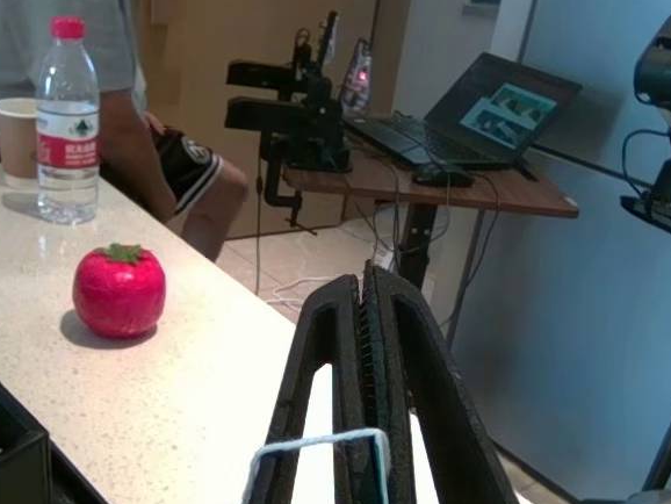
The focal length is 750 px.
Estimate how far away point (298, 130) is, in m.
1.278
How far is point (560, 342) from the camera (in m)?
1.644
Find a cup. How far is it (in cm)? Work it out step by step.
Pixel: (12, 109)
Edge pixels: (14, 98), (17, 187)
Apparent span = sqrt((17 - 14)^2 + (187 - 98)^2) = 89 px
Physical span ≈ 10.2 cm
Distance = focal length * physical span / apparent span = 750 * 10.2 / 89 = 86.0 cm
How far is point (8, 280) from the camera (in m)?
0.683
